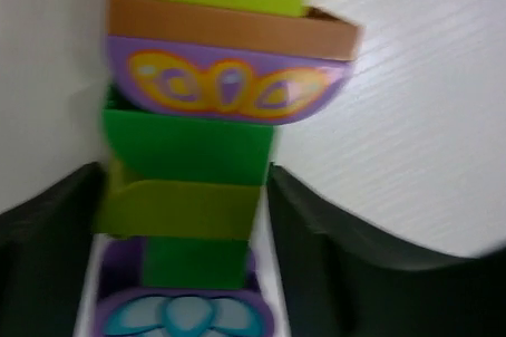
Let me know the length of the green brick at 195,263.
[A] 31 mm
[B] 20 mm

A

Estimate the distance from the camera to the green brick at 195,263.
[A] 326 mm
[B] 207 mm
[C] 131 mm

C

